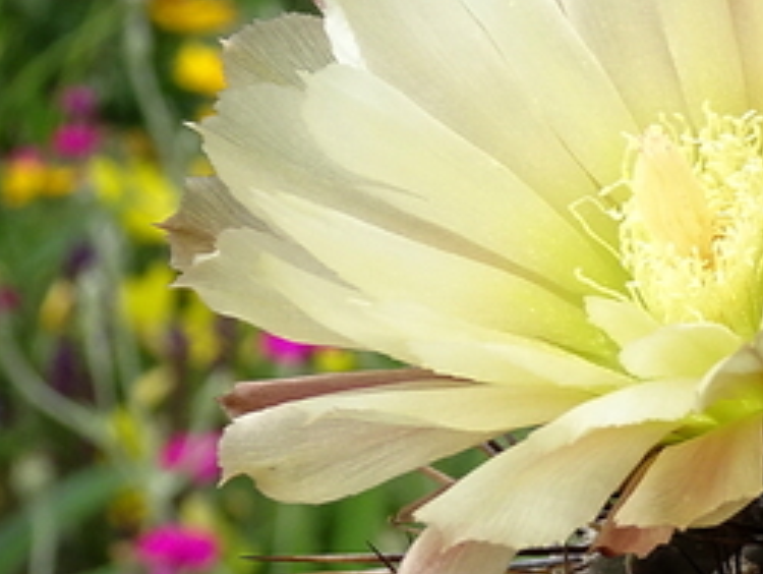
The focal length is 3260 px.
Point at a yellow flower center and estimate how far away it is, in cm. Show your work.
Position in the image: (700, 221)
Edge pixels: (697, 319), (706, 114)
Size in the image = sqrt((706 - 697)**2 + (319 - 114)**2) = 205 px
Actual size ~ 1.2 cm
Distance = focal length * actual size / size in the image = 3260 * 1.2 / 205 = 19.1 cm
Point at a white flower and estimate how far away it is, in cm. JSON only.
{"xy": [556, 181], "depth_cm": 20.0}
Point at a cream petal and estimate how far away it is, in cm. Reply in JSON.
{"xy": [471, 29], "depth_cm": 19.8}
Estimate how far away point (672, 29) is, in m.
0.20
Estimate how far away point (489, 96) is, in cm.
19.8
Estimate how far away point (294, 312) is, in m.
0.19
